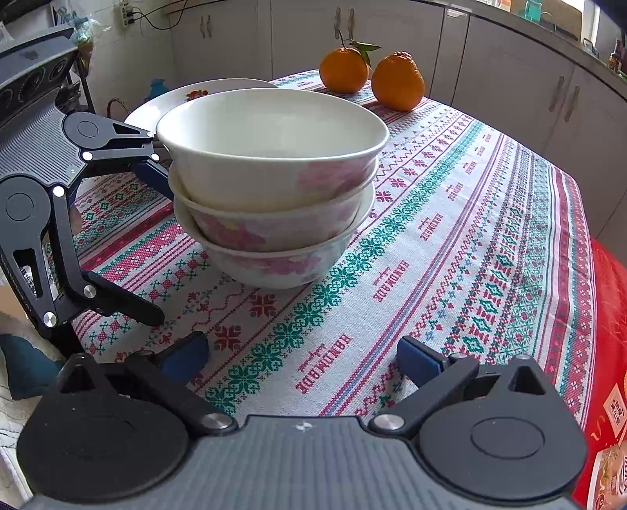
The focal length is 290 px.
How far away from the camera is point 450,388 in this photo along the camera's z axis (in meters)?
0.071

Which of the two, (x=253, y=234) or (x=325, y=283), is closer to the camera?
(x=253, y=234)

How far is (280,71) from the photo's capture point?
3.767 feet

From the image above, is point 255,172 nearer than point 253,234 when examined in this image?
Yes

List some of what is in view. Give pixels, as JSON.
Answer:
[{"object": "plates", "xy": [204, 92]}]

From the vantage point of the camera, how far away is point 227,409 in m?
0.135

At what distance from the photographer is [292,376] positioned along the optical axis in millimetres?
148

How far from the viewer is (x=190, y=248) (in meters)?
0.201

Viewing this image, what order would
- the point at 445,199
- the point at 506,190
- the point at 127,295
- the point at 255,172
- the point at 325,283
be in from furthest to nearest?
the point at 506,190, the point at 445,199, the point at 325,283, the point at 127,295, the point at 255,172

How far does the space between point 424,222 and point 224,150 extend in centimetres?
16.5

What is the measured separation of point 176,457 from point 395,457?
1.56 inches

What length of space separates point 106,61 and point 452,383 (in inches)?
76.67

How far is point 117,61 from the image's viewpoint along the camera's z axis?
1101 mm

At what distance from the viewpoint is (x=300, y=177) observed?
0.325ft

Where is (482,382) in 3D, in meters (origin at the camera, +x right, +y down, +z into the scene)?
(0.059, 0.037, 0.077)

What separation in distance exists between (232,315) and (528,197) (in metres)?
0.349

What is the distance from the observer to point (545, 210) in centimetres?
25.4

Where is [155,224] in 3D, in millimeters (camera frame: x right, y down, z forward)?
(-122, -38, 219)
